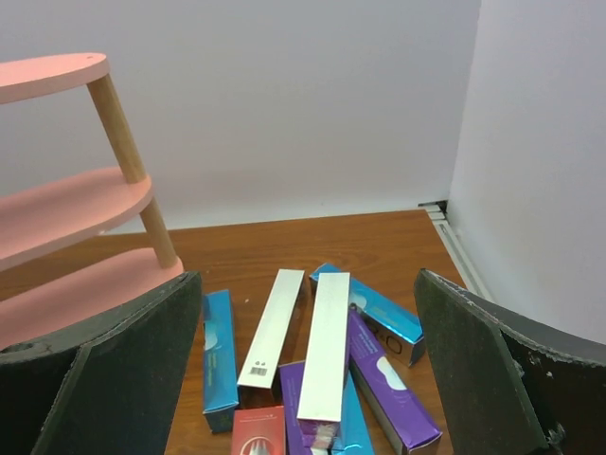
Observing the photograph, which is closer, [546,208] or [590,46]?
[590,46]

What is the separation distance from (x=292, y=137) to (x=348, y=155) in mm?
117

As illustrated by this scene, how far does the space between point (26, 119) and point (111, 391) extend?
0.80m

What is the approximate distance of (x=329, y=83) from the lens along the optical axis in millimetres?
656

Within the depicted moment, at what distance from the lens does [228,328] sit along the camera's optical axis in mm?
494

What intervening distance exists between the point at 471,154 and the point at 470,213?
0.11 meters

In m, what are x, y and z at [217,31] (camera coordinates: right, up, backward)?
(-0.152, 0.328, -0.601)

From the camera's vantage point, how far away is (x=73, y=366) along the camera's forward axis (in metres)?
0.07

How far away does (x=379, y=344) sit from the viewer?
45.6cm

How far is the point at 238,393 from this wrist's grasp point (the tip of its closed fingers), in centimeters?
32.7

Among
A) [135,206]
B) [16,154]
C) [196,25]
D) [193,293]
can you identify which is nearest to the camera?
[193,293]

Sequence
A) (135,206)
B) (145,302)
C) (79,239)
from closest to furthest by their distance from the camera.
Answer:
1. (145,302)
2. (79,239)
3. (135,206)

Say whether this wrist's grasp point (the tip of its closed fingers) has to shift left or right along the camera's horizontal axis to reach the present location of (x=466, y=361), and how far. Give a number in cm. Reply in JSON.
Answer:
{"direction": "right", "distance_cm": 4.5}

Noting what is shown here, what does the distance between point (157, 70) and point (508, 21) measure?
1.814 ft

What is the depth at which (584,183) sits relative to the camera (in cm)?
39.9

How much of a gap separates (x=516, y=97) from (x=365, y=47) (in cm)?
25.4

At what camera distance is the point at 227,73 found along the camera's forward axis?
2.096 feet

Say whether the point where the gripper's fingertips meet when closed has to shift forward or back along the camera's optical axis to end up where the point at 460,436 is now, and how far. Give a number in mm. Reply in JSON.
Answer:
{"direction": "back", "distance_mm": 42}

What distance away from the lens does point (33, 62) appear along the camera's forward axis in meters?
0.46

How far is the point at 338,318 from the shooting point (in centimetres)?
41.9

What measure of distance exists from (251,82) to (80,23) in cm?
28.2

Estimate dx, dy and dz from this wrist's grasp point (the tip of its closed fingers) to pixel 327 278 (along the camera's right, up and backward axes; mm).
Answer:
(22, -39, -326)

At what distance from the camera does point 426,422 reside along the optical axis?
14.78 inches

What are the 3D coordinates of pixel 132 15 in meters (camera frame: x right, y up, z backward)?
(-0.284, 0.346, -0.585)

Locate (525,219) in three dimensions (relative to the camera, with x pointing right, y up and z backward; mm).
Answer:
(301, 20, -517)

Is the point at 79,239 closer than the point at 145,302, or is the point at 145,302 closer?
the point at 145,302

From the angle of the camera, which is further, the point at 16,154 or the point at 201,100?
the point at 16,154
